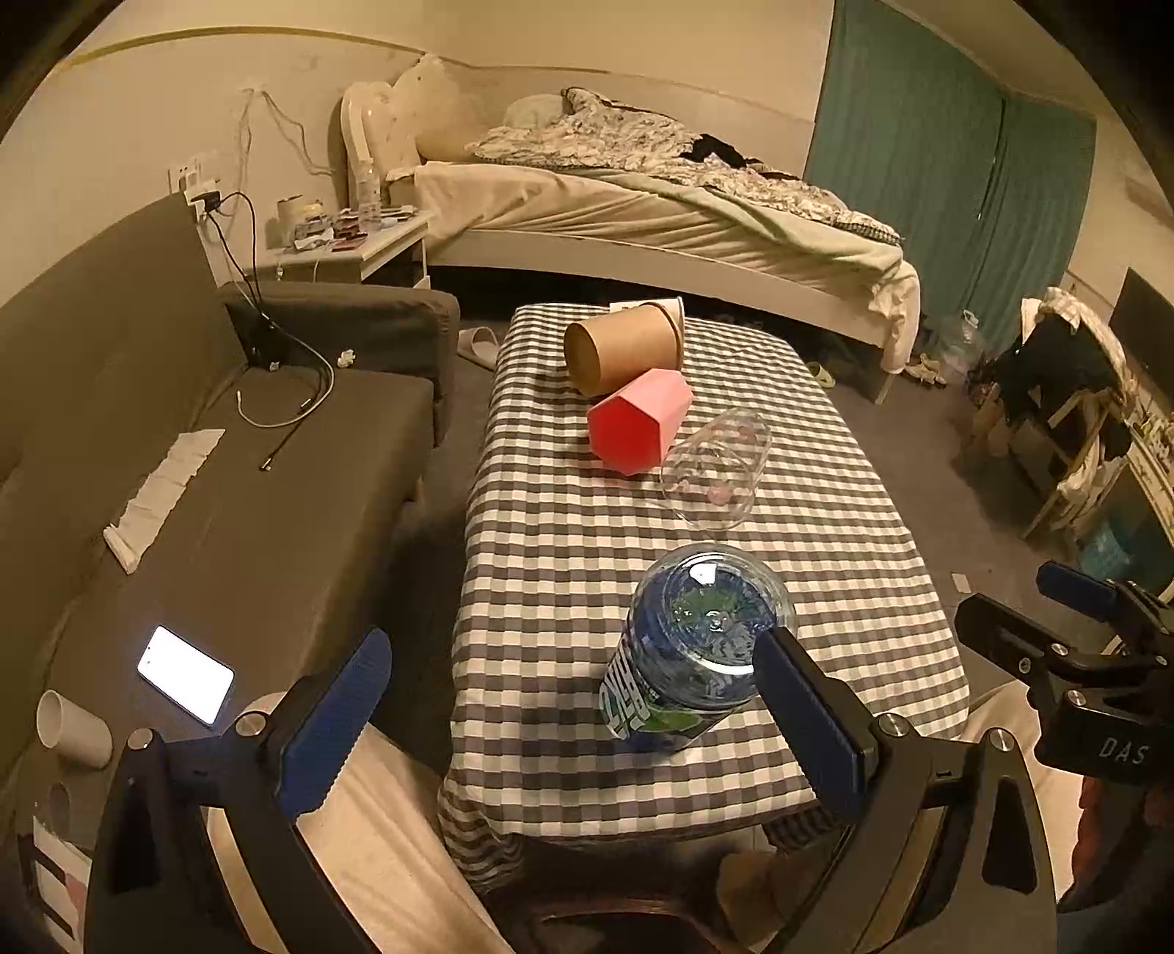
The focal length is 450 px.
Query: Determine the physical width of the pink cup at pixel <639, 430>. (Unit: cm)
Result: Around 6.1 centimeters, I'd say.
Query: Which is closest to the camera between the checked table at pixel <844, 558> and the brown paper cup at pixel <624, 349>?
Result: The checked table, by the look of it.
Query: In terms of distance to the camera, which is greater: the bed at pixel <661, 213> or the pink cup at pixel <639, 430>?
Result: I think the bed.
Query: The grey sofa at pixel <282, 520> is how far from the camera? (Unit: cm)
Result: Its depth is about 54.1 centimeters.
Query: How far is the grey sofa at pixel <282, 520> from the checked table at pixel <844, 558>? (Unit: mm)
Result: It comes to 669 millimeters.
